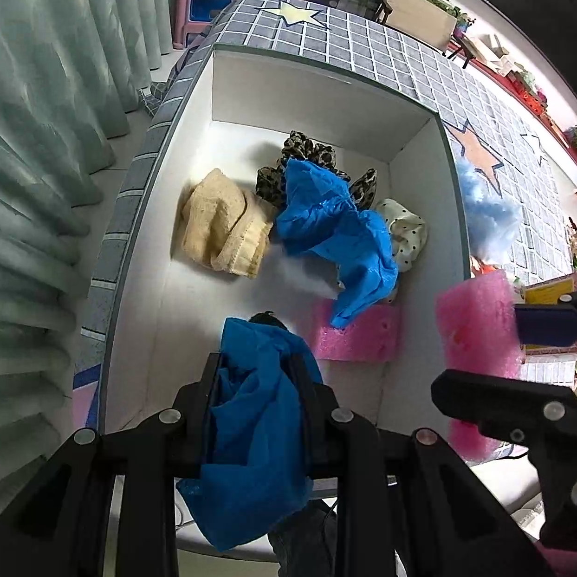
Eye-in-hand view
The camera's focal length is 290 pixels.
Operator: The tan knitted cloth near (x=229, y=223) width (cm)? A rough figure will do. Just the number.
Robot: 7
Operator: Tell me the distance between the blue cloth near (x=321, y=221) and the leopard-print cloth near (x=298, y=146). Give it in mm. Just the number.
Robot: 71
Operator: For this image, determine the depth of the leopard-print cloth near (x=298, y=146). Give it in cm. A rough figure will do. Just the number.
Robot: 21
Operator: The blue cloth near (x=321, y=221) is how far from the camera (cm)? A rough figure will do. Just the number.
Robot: 20
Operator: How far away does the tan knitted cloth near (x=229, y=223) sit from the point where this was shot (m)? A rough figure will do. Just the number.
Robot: 0.19
